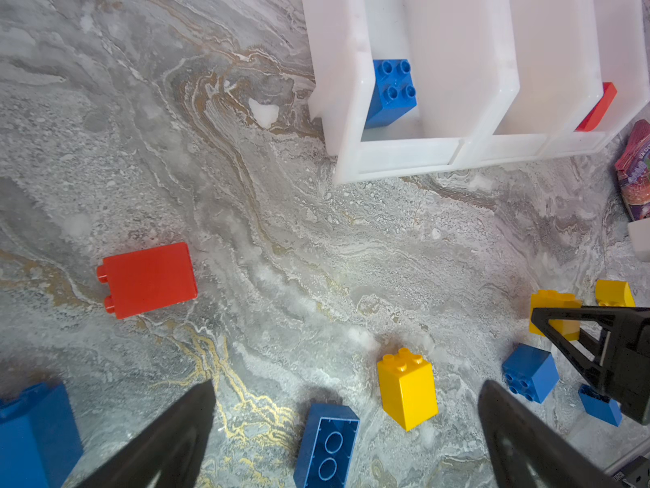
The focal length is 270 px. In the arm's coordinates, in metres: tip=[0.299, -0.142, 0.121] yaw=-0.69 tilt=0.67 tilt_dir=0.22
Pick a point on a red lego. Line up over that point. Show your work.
Red lego: at (150, 277)
Going straight down, the gripper lands at: (274, 322)
Gap right in the picture ≈ -0.072 m
Gap up in the picture ≈ 0.034 m
Picture right, in the arm's axes = (cos(yaw), sin(yaw)) = (cos(-0.69), sin(-0.69)) = (0.771, -0.637)
Picture up, in the arm's axes = (-sin(yaw), cos(yaw)) = (0.637, 0.771)
Move = gap right × picture right + gap up × picture up = -0.072 × (0.771, -0.637) + 0.034 × (0.637, 0.771) = (-0.034, 0.072) m
Goal = tip + move = (0.299, -0.142) + (-0.034, 0.072) = (0.265, -0.070) m
Distance to move = √((-0.034)² + 0.072²) = 0.080 m
Lined up already (within 0.02 m)? 0.080 ≥ 0.02, so no
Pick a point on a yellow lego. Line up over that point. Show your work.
Yellow lego: at (407, 385)
Going straight down, the gripper lands at: (274, 322)
Gap right in the picture ≈ 0.091 m
Gap up in the picture ≈ -0.046 m
Picture right, in the arm's axes = (cos(yaw), sin(yaw)) = (cos(-0.69), sin(-0.69)) = (0.771, -0.637)
Picture up, in the arm's axes = (-sin(yaw), cos(yaw)) = (0.637, 0.771)
Move = gap right × picture right + gap up × picture up = 0.091 × (0.771, -0.637) + (-0.046) × (0.637, 0.771) = (0.041, -0.093) m
Goal = tip + move = (0.299, -0.142) + (0.041, -0.093) = (0.340, -0.235) m
Distance to move = √(0.041² + (-0.093)²) = 0.102 m
Lined up already (within 0.02 m)? 0.102 ≥ 0.02, so no
